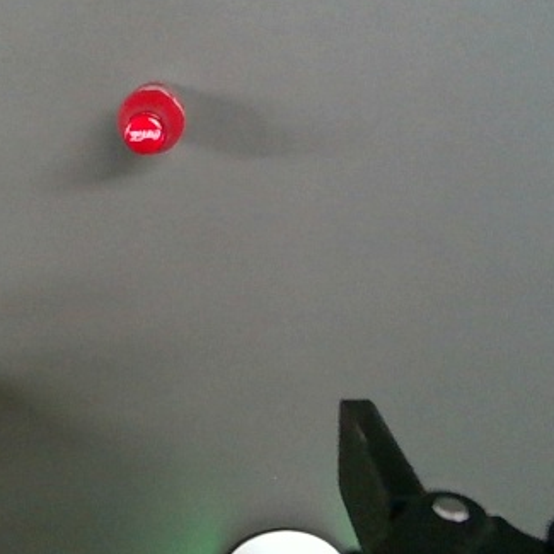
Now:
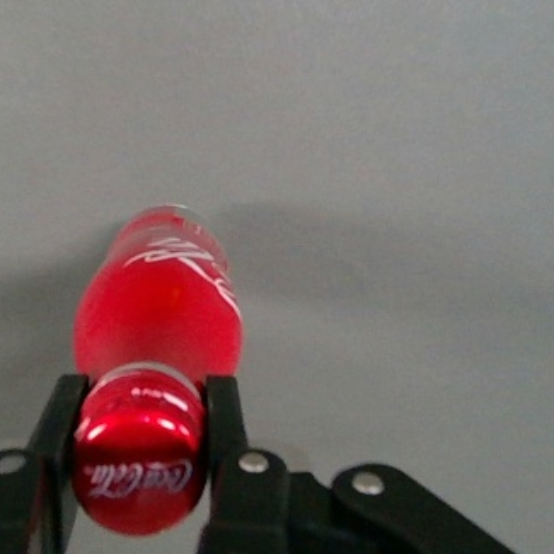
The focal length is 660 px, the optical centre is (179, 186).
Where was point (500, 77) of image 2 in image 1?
[343, 0]
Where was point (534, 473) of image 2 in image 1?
[368, 245]
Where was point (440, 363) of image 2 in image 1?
[310, 176]
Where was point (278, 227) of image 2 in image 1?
[212, 90]
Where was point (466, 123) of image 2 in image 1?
[323, 28]
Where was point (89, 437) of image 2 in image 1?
moved
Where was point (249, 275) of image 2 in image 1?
[195, 120]
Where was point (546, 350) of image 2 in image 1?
[374, 168]
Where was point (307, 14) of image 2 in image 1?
out of view
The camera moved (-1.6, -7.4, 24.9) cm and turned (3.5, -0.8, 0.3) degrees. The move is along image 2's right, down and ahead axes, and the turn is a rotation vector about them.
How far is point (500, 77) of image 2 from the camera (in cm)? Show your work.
In image 1: (343, 0)
Lens distortion: small
With the camera's turn undone = (343, 0) rotated by (-3.5, 0.8, -0.3) degrees = (349, 41)
Disparity in x = 349 - 500 = -151 px
Pixels from centre = 349 - 179 = 170 px
Depth = (focal length × move right - pixels from centre × move ahead) / disparity = (660 × (-1.6) - 170 × 24.9) / (-151) = (-1056 - 4233) / (-151) = -5289 / (-151) = 35.0 cm
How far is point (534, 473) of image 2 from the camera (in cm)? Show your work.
In image 1: (368, 245)
Lens distortion: small
With the camera's turn undone = (368, 245) rotated by (-3.5, 0.8, -0.3) degrees = (380, 285)
Disparity in y = 285 - 473 = -188 px
Pixels from centre = 285 - 186 = 99 px
Depth = (focal length × move down - pixels from centre × move ahead) / disparity = (660 × (-7.4) - 99 × 24.9) / (-188) = (-4884 - 2465.1) / (-188) = -7349.1 / (-188) = 39.1 cm
